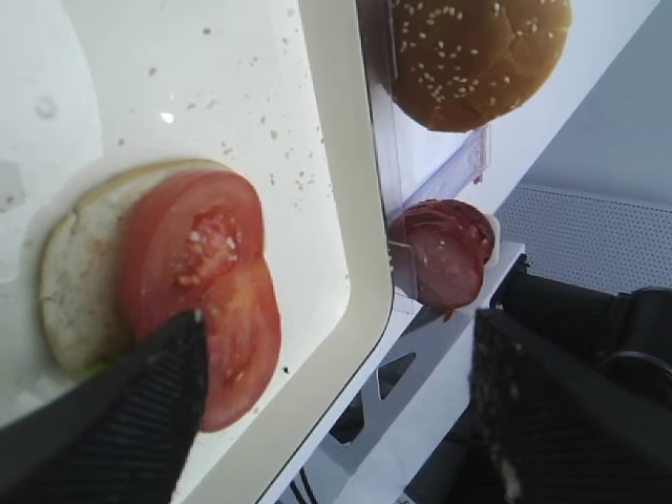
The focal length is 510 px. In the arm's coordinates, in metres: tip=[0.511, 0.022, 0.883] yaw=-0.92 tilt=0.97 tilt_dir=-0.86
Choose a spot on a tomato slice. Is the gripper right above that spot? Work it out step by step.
Tomato slice: at (198, 284)
Where the gripper would land: (163, 283)
Offset right in the picture ≈ 0.013 m
Offset up in the picture ≈ -0.005 m
Picture right, in the arm's axes = (cos(yaw), sin(yaw)) = (cos(-0.92), sin(-0.92)) = (0.606, -0.796)
Picture up, in the arm's axes = (-sin(yaw), cos(yaw)) = (0.796, 0.606)
Move = offset right * picture right + offset up * picture up = 0.013 * (0.606, -0.796) + (-0.005) * (0.796, 0.606) = (0.004, -0.013) m
New position = tip + move = (0.511, 0.022) + (0.004, -0.013) = (0.515, 0.009) m
Length of the move = sqrt(0.004^2 + (-0.013)^2) = 0.014 m
Lined up (within 0.02 m)? 0.014 < 0.02, so yes
